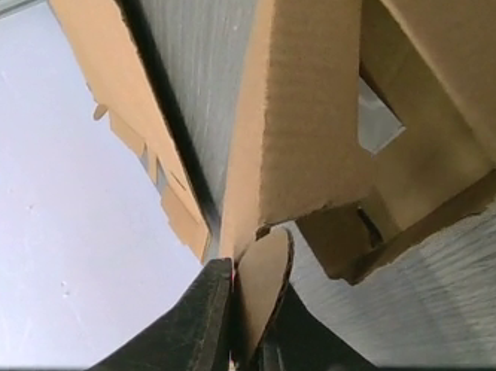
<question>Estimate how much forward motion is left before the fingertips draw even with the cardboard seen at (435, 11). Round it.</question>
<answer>0.03m</answer>
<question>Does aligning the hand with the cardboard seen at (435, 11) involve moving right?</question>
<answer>yes</answer>
